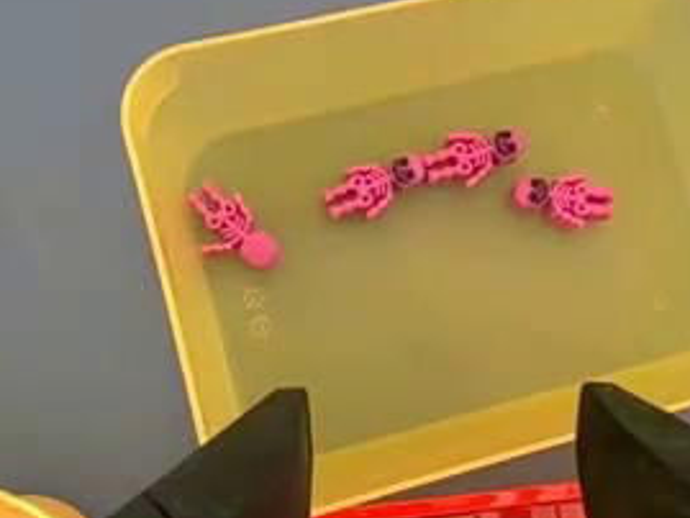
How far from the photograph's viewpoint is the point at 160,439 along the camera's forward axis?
0.886 ft

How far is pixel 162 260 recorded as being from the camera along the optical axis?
0.696 ft

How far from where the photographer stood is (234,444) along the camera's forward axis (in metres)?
0.09

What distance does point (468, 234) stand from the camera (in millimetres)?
285

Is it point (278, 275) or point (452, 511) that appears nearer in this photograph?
point (452, 511)

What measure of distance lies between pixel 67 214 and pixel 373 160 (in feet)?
0.34

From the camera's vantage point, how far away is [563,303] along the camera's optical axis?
0.28 meters

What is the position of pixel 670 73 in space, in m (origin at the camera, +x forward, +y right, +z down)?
(0.287, 0.112, -0.064)

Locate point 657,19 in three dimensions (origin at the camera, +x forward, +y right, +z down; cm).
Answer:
(27.4, 10.2, -7.8)

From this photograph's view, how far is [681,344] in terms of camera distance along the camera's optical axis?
11.19 inches

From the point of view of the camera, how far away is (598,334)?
0.929ft

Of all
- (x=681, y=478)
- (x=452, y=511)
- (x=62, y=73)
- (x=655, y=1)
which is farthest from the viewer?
(x=62, y=73)

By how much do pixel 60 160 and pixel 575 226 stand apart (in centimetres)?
17.5

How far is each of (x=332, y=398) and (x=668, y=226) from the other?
13.1 centimetres

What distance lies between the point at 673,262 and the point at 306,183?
0.13 m

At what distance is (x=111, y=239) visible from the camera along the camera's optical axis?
0.28 m

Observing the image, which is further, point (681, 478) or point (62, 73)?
point (62, 73)

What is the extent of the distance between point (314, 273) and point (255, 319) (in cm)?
2.5

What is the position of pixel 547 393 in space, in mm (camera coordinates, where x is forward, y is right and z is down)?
(279, 68, 46)

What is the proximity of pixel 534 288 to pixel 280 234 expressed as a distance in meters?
0.09

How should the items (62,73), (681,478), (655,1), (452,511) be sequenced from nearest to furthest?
(681,478) → (452,511) → (655,1) → (62,73)

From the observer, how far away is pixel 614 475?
0.302 feet
